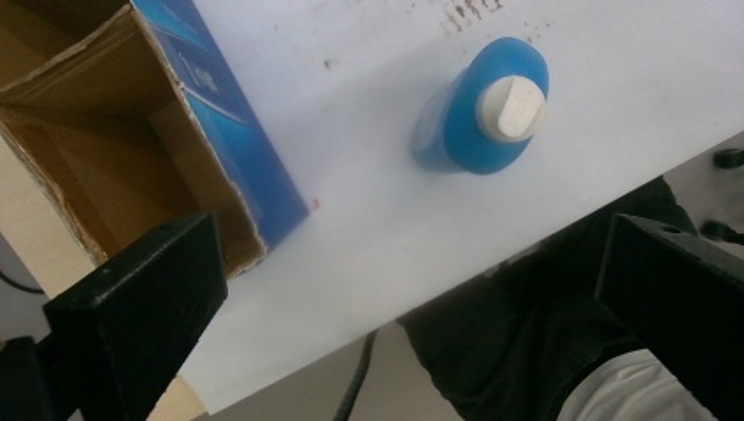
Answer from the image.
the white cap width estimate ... 0.033 m
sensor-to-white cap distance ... 0.182 m
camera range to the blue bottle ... 0.198 m
